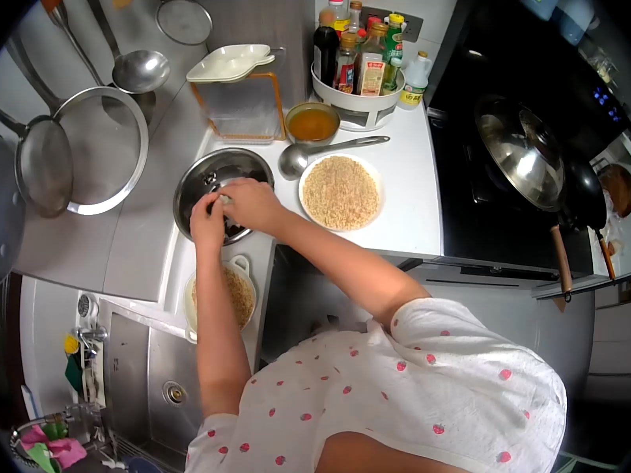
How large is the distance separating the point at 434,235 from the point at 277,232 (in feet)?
1.36

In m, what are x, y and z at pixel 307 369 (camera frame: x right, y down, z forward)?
(-0.011, 0.172, 0.281)

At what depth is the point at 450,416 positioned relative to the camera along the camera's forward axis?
0.12 m

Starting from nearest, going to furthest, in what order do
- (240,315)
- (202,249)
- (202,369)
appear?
(202,369) → (202,249) → (240,315)

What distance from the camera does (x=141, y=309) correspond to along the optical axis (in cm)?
49.9

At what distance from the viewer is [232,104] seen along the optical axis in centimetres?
55.0

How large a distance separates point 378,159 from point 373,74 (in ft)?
0.77

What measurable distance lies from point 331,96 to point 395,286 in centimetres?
52.2

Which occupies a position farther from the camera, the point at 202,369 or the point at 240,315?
the point at 240,315

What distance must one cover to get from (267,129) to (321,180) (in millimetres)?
248

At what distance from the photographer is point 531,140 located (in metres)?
0.39

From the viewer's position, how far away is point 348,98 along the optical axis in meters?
0.56

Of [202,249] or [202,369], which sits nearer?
[202,369]

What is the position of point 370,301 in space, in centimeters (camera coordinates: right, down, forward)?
(6.9, 8.2, 29.5)

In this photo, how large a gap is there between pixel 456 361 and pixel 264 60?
0.56 meters

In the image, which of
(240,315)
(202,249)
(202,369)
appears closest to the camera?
(202,369)

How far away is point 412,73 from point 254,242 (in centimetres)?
65.4

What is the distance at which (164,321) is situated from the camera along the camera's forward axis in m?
0.50

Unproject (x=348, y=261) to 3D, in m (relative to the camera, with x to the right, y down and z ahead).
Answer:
(0.041, 0.032, 0.302)

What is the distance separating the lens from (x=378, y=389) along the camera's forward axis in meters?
0.17

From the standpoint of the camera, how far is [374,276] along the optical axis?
0.958 ft

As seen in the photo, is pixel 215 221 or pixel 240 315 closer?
pixel 215 221

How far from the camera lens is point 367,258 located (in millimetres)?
303
